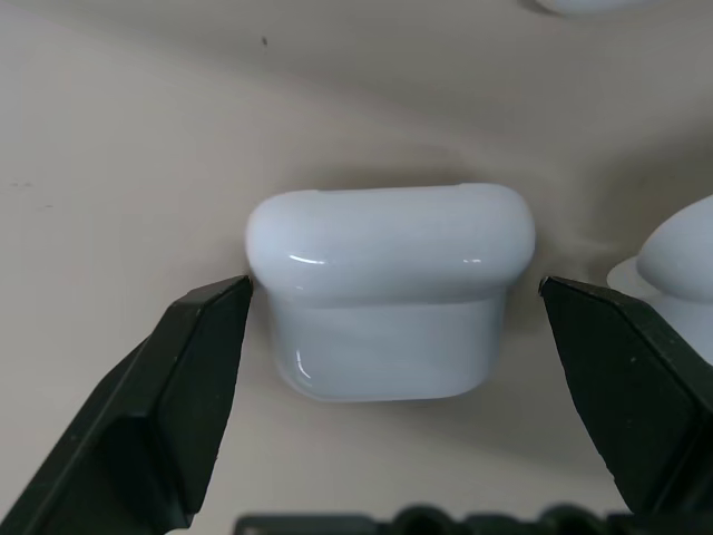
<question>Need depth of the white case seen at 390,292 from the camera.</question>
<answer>Depth: 3.3 inches.</answer>
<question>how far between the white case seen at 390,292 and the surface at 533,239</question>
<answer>Looks like 1.1 inches.</answer>
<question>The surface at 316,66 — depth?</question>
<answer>Looks like 3.4 inches.</answer>
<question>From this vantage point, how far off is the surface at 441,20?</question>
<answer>The camera is 3.3 inches from the surface at 441,20.</answer>
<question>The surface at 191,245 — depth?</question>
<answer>3.8 inches or so.</answer>
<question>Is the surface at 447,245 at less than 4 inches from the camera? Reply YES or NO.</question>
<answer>YES.</answer>
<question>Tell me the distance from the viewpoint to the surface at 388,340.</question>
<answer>It's 3.5 inches away.</answer>
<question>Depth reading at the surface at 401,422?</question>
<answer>It's about 4.0 inches away.</answer>
